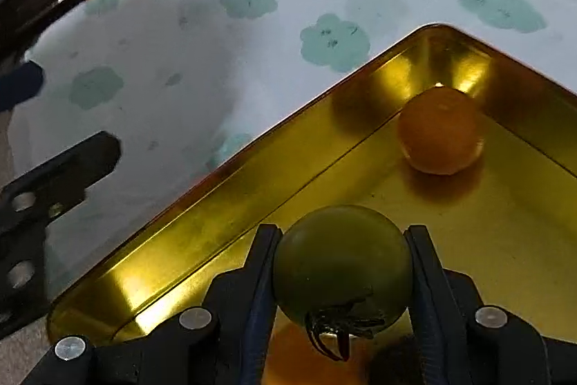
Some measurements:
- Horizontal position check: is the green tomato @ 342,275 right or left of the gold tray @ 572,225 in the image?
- left
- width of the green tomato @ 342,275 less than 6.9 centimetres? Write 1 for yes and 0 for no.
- 1
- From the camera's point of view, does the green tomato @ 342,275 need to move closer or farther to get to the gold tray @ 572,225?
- farther
